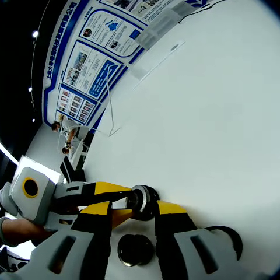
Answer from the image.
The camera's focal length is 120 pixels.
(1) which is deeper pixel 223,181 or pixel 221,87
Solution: Pixel 221,87.
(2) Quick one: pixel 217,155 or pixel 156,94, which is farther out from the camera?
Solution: Pixel 156,94.
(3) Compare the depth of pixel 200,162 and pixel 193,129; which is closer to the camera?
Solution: Pixel 200,162.
